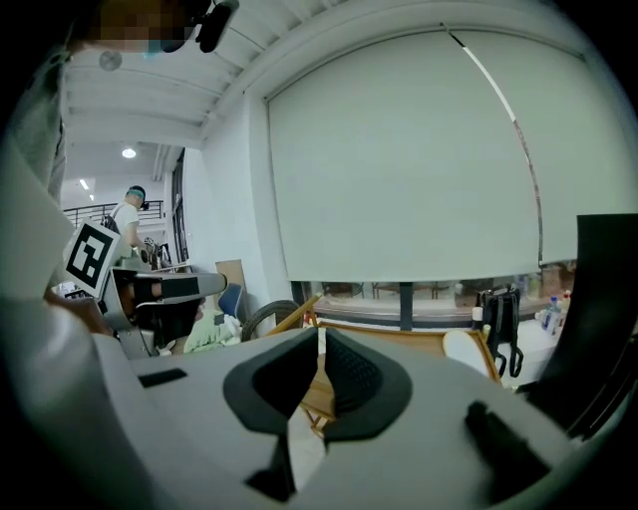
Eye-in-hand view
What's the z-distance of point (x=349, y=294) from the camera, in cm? Depth: 140.2 cm.
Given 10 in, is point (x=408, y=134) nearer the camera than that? Nope.
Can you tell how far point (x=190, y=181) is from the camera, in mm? About 1918 mm.
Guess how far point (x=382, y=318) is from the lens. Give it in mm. Estimated at 1010 mm.
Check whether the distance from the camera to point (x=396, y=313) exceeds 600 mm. Yep.
